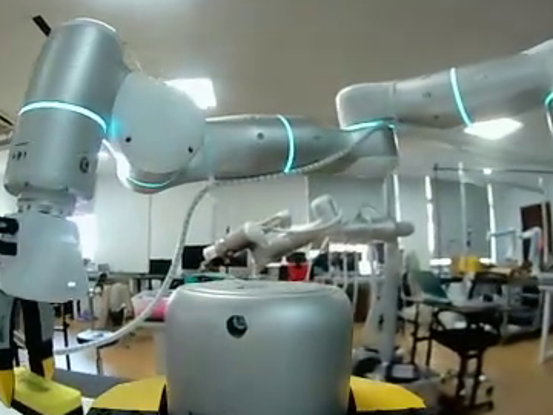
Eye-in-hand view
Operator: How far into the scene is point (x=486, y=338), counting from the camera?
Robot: 5.9 ft
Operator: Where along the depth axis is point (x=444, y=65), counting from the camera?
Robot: 8.0 ft
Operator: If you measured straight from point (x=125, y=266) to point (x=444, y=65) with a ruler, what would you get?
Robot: 15.6 ft
